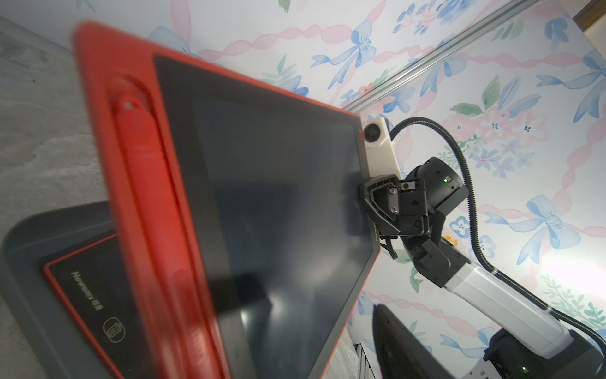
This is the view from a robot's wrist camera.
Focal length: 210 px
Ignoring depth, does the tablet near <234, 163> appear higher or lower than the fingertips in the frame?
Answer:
higher
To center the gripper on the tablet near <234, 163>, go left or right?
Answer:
left
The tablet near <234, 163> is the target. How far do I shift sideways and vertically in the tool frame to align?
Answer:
left by 2.5 cm / up by 6.0 cm
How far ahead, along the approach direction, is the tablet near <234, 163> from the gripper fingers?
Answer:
around 1.6 cm
